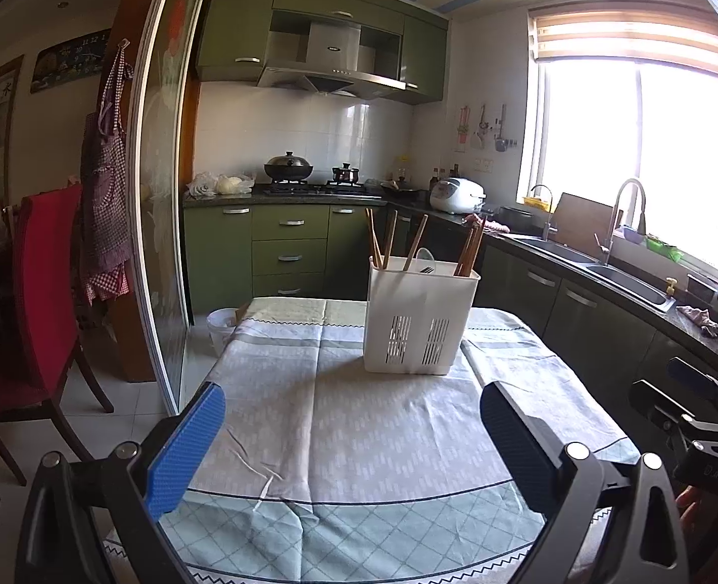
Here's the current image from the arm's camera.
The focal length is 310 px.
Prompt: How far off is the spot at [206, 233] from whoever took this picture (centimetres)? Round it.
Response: ~157 centimetres

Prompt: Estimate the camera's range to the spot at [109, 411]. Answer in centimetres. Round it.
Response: ~98 centimetres

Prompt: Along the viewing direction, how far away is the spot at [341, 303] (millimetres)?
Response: ~642 millimetres

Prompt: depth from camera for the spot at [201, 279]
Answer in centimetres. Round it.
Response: ~167 centimetres

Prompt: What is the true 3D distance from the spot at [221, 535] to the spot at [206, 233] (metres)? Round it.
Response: ~1.66 metres

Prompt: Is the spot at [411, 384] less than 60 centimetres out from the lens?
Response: yes

